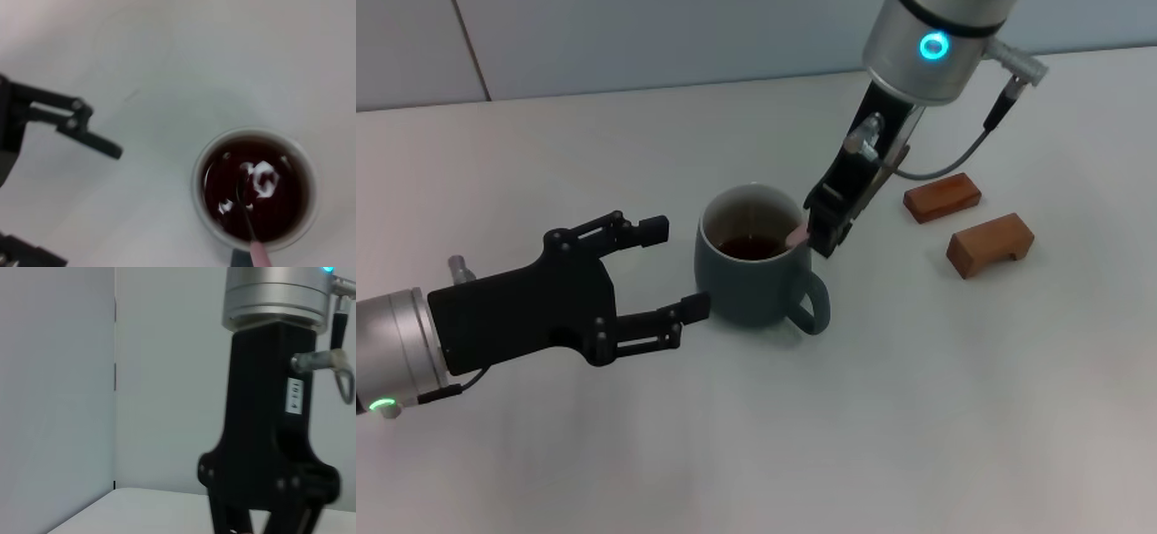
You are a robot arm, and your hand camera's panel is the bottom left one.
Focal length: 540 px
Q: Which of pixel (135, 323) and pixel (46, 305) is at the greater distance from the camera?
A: Pixel (135, 323) is deeper.
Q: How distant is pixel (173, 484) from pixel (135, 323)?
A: Best guess: 0.265 metres.
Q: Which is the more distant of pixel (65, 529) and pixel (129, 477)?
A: The farther one is pixel (129, 477).
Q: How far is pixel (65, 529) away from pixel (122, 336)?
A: My estimate is 0.326 metres.
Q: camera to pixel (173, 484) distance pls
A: About 0.873 metres from the camera.
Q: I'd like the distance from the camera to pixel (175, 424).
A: About 0.862 metres.
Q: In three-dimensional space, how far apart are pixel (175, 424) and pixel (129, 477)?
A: I'd say 0.119 metres.
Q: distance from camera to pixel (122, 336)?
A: Pixel (122, 336) sits about 0.862 metres away.
